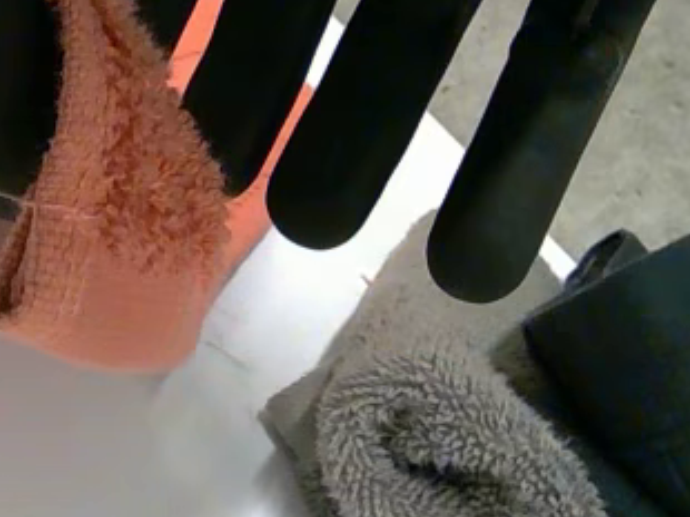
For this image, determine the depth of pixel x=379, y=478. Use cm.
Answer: Approximately 20.5 centimeters.
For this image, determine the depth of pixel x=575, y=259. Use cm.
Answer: Approximately 68.6 centimeters.
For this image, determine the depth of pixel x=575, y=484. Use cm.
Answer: Approximately 20.3 centimeters.
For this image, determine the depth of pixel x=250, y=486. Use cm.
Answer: Approximately 23.1 centimeters.
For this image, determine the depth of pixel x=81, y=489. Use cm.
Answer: Approximately 19.0 centimeters.
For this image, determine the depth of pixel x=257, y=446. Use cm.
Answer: Approximately 24.3 centimeters.
